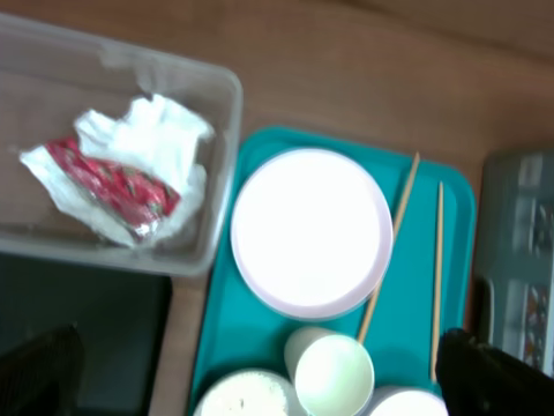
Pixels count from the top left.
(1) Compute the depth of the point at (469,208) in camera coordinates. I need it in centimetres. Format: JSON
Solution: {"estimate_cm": 47.4}
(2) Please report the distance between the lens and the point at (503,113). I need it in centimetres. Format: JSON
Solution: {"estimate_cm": 52.1}
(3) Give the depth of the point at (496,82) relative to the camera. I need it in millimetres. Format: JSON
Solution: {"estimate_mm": 523}
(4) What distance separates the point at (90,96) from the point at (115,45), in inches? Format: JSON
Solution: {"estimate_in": 4.3}
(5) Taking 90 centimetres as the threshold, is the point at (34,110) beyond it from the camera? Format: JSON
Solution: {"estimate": false}
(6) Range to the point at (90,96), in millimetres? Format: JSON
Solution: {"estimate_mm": 397}
